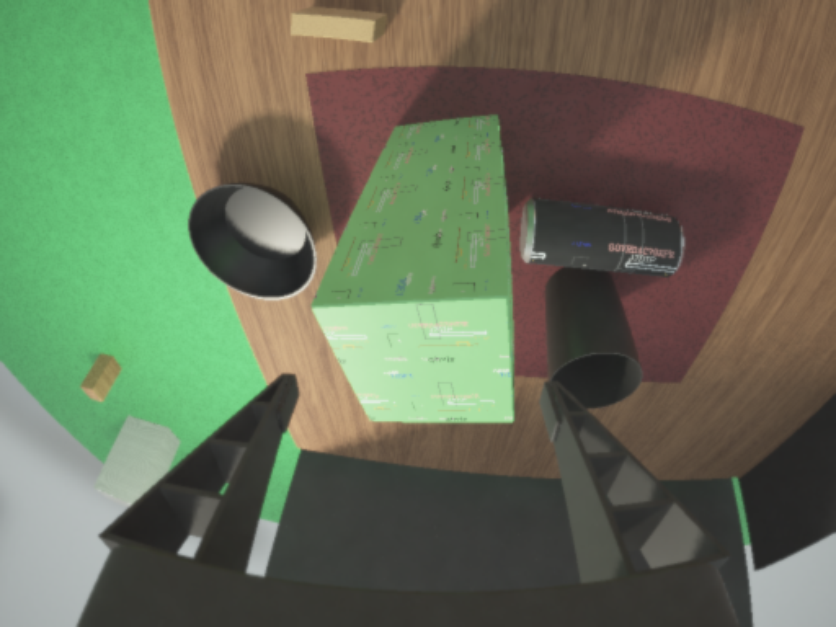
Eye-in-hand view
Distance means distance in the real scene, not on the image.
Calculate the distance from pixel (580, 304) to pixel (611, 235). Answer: 3 inches
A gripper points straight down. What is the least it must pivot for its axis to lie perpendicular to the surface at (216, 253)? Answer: 61 deg
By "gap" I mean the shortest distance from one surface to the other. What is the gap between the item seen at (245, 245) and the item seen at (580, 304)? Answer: 8 inches
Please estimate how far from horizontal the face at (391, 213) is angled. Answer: 90 deg
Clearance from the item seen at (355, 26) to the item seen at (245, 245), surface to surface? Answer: 5 inches
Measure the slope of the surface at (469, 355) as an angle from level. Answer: 0 deg
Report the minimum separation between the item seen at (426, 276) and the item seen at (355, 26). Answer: 3 inches
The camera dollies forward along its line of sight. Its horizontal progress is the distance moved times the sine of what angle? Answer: 46 deg
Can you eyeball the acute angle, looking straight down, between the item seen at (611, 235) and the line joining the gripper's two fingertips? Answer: 2 deg
